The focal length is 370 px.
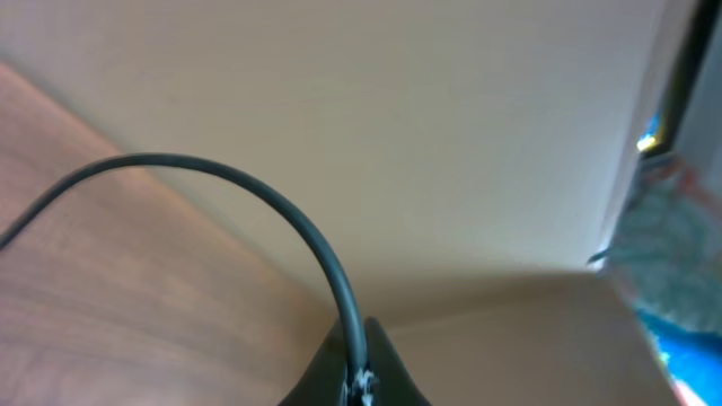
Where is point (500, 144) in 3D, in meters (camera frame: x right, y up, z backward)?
(0.234, 0.100, -0.619)

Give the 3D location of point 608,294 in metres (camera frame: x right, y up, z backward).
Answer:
(0.722, -0.267, -1.062)

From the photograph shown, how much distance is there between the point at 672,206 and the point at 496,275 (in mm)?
2530

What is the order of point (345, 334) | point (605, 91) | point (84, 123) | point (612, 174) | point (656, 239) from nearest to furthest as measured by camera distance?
point (345, 334), point (84, 123), point (605, 91), point (612, 174), point (656, 239)

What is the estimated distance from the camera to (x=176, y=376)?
0.504 meters

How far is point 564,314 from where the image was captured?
3.535 feet

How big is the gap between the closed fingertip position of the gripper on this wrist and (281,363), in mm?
726

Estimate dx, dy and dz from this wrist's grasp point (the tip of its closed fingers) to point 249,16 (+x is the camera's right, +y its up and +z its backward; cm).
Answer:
(-12.4, 24.3, -30.9)

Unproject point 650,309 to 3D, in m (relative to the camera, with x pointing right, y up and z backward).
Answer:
(1.916, -0.703, -2.407)

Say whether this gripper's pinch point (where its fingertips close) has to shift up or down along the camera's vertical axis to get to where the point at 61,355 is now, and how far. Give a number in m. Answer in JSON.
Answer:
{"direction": "down", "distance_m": 0.127}

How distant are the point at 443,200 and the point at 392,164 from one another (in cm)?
16.1

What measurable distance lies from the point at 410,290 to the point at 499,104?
61.8 centimetres

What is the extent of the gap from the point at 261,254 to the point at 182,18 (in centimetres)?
49.8

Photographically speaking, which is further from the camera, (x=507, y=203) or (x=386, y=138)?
(x=507, y=203)

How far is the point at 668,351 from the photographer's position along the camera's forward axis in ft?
7.423

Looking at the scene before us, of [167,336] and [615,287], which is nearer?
[167,336]

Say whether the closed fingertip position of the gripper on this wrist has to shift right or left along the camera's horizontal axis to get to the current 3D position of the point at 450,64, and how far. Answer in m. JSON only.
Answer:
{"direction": "right", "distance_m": 0.119}

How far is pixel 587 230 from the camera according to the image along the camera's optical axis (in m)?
0.895

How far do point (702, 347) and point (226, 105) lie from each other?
9.870ft

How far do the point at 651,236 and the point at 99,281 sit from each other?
3.262 meters

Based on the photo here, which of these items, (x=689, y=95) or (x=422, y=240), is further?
(x=689, y=95)

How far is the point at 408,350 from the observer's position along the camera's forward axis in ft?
3.868

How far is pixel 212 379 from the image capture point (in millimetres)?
562

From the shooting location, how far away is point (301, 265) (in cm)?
84.9

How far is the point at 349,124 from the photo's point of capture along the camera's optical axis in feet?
1.774

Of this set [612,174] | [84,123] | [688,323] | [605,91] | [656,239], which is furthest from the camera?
[656,239]

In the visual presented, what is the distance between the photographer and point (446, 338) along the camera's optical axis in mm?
1159
